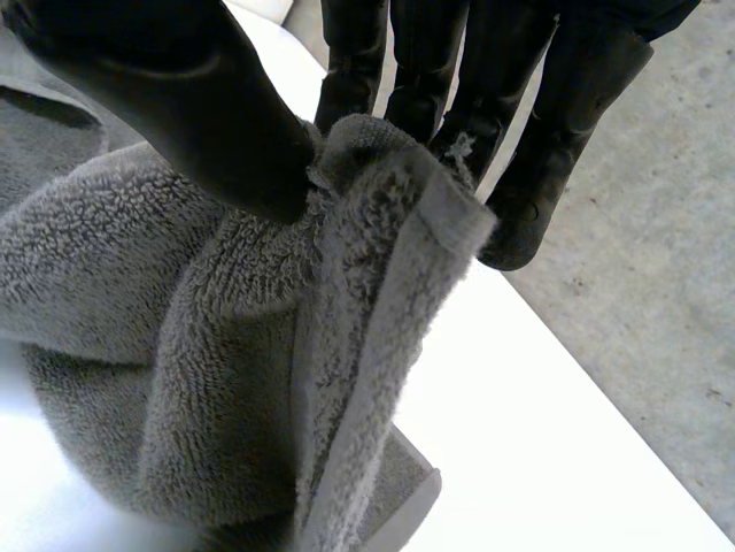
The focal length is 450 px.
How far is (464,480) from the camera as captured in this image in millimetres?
346

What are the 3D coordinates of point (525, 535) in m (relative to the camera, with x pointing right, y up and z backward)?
(0.125, -0.203, -0.346)

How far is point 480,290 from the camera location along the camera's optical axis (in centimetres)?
61.4

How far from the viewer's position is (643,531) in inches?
17.74

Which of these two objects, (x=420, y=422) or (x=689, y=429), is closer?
(x=420, y=422)

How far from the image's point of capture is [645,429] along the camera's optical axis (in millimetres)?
601

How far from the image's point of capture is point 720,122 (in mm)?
528

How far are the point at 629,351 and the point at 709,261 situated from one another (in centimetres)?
14.8

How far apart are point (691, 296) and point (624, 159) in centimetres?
19.3

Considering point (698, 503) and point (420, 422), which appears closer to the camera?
point (420, 422)

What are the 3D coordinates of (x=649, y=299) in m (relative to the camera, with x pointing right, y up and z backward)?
(0.374, -0.036, -0.588)

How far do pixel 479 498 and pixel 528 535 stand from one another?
0.050 meters

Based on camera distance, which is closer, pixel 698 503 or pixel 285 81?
pixel 698 503

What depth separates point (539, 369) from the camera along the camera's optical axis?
56.0 cm

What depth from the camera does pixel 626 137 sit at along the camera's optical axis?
23.17 inches

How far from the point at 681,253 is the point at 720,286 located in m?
0.056

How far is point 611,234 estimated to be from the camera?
0.609 metres

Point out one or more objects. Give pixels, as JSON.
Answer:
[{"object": "towel", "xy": [345, 300]}]
